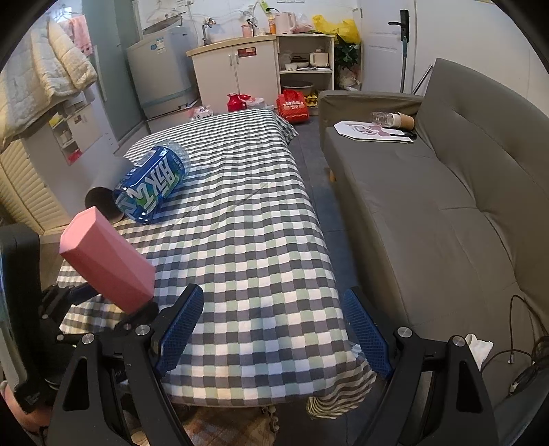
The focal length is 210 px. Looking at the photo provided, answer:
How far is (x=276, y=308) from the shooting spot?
0.166 m

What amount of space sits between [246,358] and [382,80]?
187.3 cm

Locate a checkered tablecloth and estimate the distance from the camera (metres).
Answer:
(247, 213), 0.238 metres

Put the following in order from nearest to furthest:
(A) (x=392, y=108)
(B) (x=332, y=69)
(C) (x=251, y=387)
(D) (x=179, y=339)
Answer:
(D) (x=179, y=339) → (C) (x=251, y=387) → (A) (x=392, y=108) → (B) (x=332, y=69)

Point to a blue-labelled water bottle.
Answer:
(154,181)

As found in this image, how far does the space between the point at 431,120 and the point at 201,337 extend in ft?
3.605

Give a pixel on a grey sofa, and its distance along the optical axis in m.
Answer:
(446, 206), 0.496 m

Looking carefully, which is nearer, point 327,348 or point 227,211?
point 327,348

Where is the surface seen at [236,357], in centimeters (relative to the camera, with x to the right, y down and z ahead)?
(-2.9, 9.8, 14.2)

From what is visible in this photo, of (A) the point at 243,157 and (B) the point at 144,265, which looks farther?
(A) the point at 243,157

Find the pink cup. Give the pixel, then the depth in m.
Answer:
(106, 260), 0.131 m

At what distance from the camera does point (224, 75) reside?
141.1 centimetres

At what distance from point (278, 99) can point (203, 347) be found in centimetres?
181.9

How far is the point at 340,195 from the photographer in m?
0.772

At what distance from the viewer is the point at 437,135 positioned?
643 mm

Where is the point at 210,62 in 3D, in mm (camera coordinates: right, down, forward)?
(-536, -1420, 1301)

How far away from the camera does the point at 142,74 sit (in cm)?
119.7

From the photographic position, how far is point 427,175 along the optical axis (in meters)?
0.594

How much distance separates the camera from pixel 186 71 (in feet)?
4.464

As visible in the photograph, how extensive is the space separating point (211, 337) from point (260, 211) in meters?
0.145

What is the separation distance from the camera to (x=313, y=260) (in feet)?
0.625
